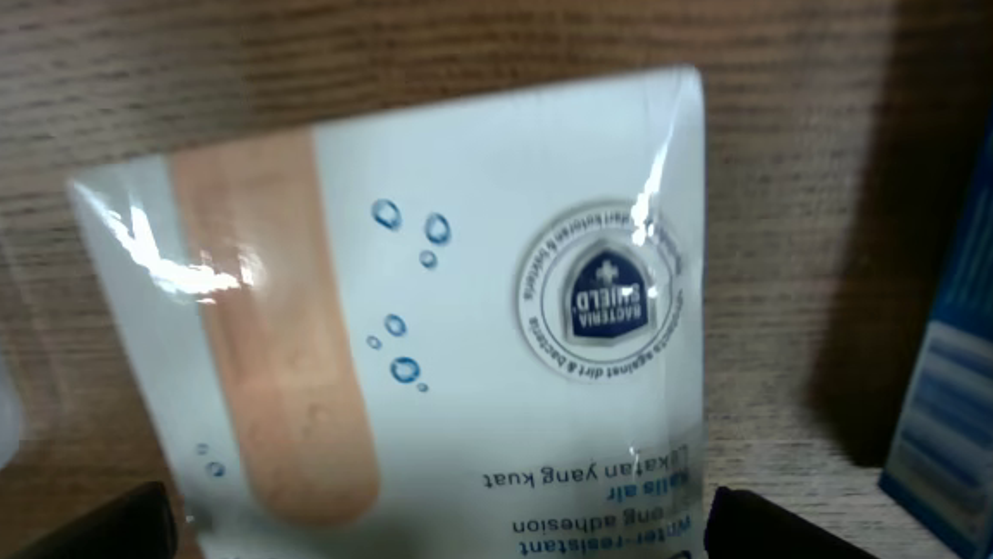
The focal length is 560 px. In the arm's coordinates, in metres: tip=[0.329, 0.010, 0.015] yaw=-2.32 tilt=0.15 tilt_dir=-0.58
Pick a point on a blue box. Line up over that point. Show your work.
Blue box: pixel (949, 466)
Where the gripper would land: (454, 512)
Offset right in the image ≈ 0.086 m
Offset up in the image ≈ 0.008 m
Image right, in the arm's axes = (cos(yaw), sin(yaw)) = (cos(-2.32), sin(-2.32)) = (-0.681, -0.732)
Image up, in the arm's axes = (-sin(yaw), cos(yaw)) = (0.732, -0.681)
Move = offset right × image right + offset up × image up = 0.086 × (-0.681, -0.732) + 0.008 × (0.732, -0.681) = (-0.053, -0.068) m
Goal = tip + move = (0.329, 0.010) + (-0.053, -0.068) = (0.276, -0.058) m
Length of the move = √((-0.053)² + (-0.068)²) = 0.086 m
Lined up before moving (within 0.02 m)? 0.086 ≥ 0.02, so no
